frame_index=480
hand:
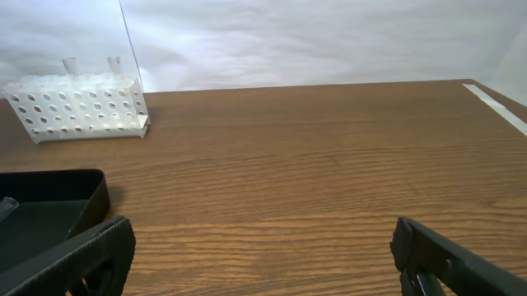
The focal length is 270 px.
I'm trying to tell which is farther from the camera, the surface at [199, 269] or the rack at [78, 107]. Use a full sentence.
Between the rack at [78, 107] and the surface at [199, 269], the one that lies farther from the camera is the rack at [78, 107].

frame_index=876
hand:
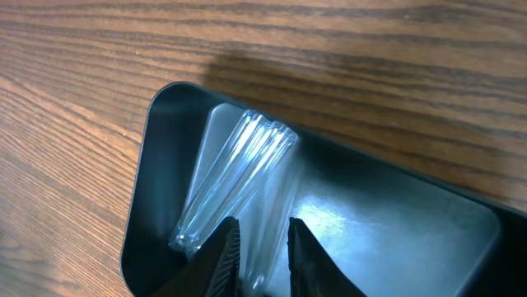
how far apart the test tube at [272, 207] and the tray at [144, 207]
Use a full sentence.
The 3D distance between the test tube at [272, 207] and the tray at [144, 207] comes to 7.5 cm.

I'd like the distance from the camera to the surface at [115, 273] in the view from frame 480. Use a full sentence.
The camera is separated from the surface at [115, 273] in the view from frame 480 by 8.9 cm.

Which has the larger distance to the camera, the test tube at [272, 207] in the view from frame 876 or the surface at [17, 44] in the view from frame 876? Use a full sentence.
Seen from the camera, of the test tube at [272, 207] in the view from frame 876 and the surface at [17, 44] in the view from frame 876 the further one is the surface at [17, 44] in the view from frame 876.

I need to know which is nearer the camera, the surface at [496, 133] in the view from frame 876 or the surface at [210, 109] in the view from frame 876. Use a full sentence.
Weighing the surface at [496, 133] in the view from frame 876 against the surface at [210, 109] in the view from frame 876 for camera distance, the nearer is the surface at [496, 133] in the view from frame 876.

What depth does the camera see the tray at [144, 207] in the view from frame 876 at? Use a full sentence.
From where the picture was taken, the tray at [144, 207] in the view from frame 876 is about 15.7 cm away.

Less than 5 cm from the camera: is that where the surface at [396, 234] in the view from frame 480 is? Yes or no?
No

